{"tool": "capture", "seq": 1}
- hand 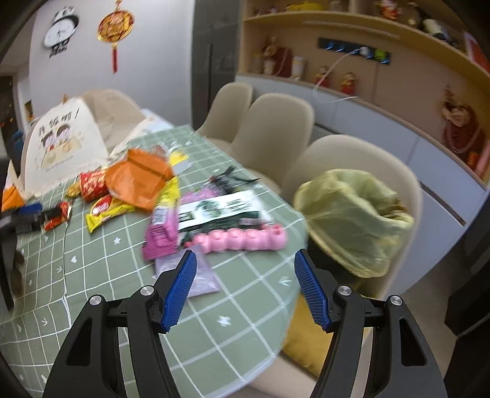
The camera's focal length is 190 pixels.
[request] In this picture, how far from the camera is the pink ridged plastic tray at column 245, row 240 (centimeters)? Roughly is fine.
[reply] 27
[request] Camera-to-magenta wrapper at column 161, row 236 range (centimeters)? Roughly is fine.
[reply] 23
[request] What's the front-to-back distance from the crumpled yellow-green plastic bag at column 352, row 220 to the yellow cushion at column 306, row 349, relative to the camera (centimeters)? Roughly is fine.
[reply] 6
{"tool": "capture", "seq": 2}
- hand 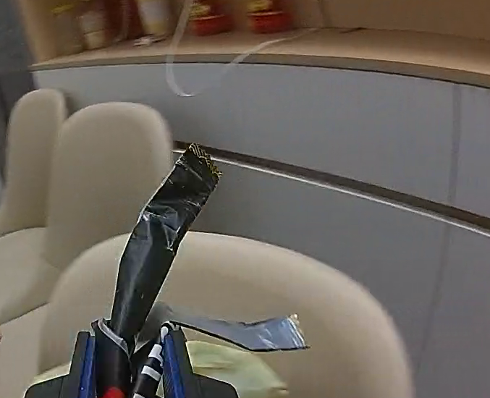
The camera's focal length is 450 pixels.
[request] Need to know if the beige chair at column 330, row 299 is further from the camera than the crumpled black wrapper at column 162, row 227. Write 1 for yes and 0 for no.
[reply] 1
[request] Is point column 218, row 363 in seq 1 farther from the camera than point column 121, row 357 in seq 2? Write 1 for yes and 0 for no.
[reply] 1
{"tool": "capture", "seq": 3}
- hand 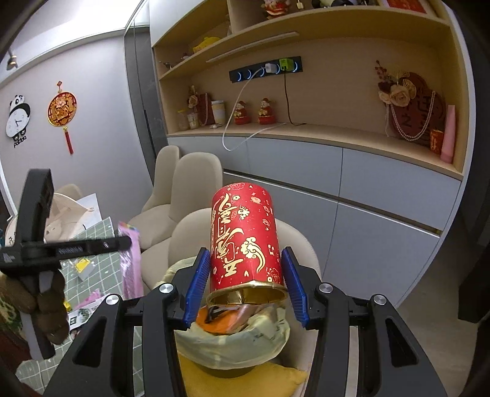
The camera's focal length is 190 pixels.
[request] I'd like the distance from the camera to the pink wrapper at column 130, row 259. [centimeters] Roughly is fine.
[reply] 20
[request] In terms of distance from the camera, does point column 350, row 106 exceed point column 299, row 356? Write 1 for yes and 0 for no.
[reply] 1
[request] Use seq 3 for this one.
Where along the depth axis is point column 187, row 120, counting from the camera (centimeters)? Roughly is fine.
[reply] 124
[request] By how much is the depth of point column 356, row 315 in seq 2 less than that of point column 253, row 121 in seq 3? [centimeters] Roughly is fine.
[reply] 74
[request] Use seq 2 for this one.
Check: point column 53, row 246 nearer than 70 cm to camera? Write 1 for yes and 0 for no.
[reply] 0
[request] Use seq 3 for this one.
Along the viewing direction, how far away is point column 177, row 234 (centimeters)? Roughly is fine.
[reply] 44
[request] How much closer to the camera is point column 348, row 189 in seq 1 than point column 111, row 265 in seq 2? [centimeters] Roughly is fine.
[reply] 10
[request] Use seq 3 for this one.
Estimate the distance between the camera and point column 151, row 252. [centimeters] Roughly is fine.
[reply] 97
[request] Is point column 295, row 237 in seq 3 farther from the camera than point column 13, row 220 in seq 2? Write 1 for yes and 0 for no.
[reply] 0
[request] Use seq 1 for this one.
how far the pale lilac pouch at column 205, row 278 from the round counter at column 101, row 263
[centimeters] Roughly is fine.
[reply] 17
